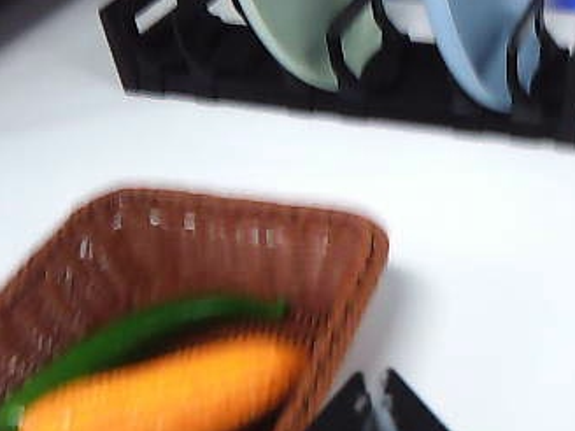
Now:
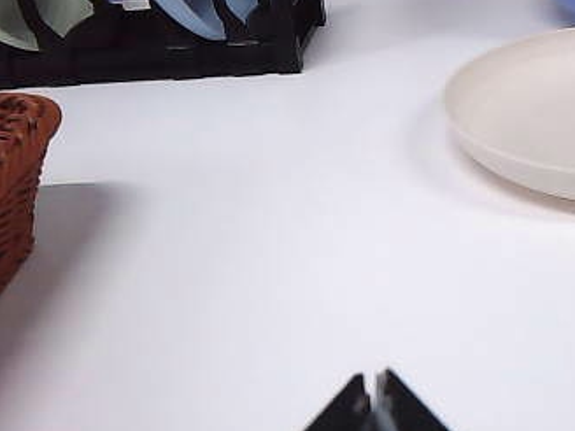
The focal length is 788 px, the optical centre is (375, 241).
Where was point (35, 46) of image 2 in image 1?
[336, 87]
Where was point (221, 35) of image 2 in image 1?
[507, 109]
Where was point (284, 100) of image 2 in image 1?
[563, 182]
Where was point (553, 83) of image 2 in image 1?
out of view
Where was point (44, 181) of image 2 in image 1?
hidden
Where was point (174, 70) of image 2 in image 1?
[455, 124]
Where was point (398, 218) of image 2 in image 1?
out of view
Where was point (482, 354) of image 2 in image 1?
out of view
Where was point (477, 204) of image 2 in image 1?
out of view
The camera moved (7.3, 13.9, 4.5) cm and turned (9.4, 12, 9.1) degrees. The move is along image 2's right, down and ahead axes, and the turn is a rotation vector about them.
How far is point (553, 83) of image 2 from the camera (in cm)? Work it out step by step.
Match in image 1: out of view, so can't triangulate
Depth by eye ≈ 47.8 cm
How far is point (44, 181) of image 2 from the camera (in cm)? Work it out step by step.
Match in image 1: hidden, so can't triangulate
Depth by eye ≈ 46.5 cm
